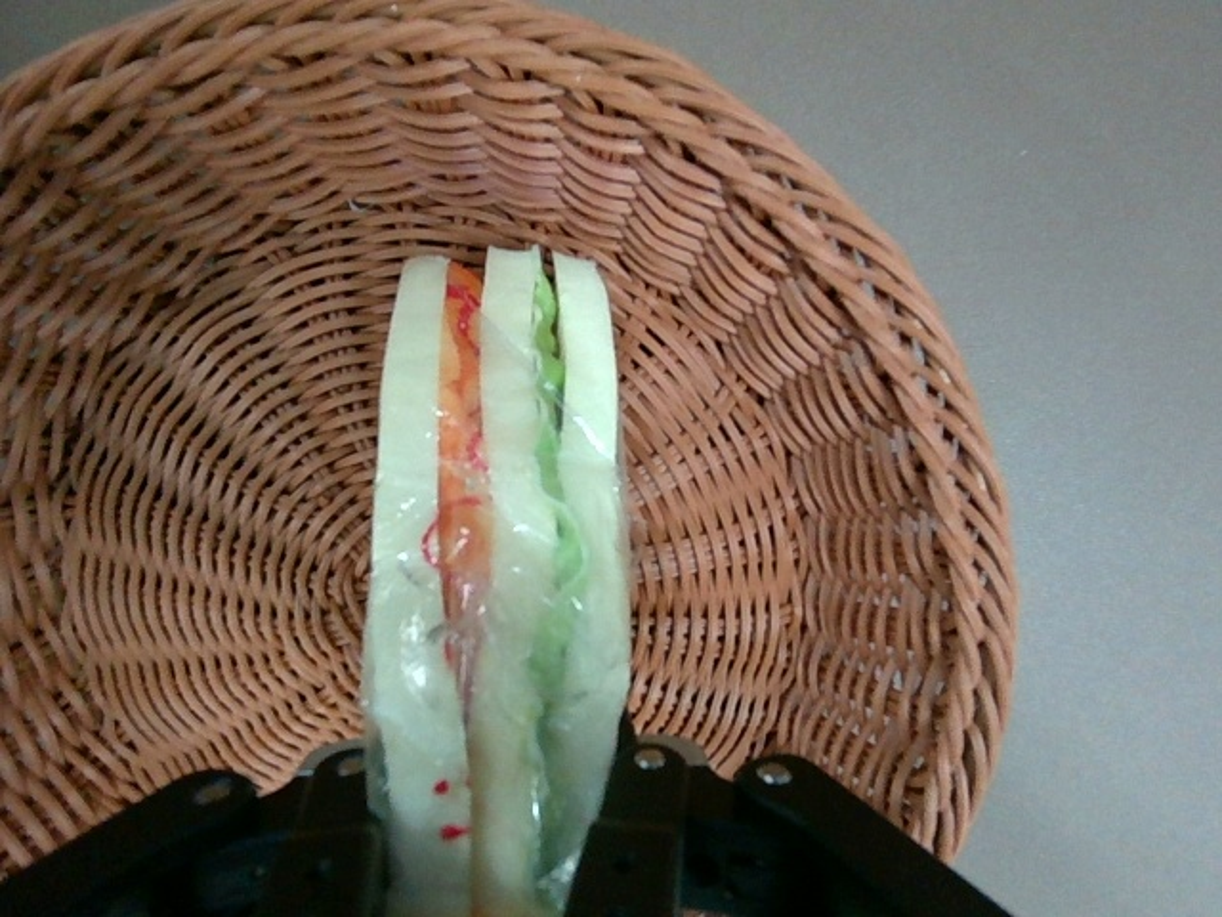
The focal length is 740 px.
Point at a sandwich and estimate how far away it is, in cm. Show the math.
Pixel: (501, 574)
Endpoints: (371, 581), (627, 581)
Apparent size = 627 − 371 = 256 px
Actual size ≈ 4.4 cm
Depth = focal length × actual size ÷ apparent size = 740 × 4.4 ÷ 256 = 12.7 cm
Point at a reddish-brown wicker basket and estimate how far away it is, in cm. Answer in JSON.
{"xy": [174, 478], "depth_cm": 20.7}
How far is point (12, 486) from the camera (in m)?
0.201
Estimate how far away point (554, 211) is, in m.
0.187
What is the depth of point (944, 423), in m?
0.165
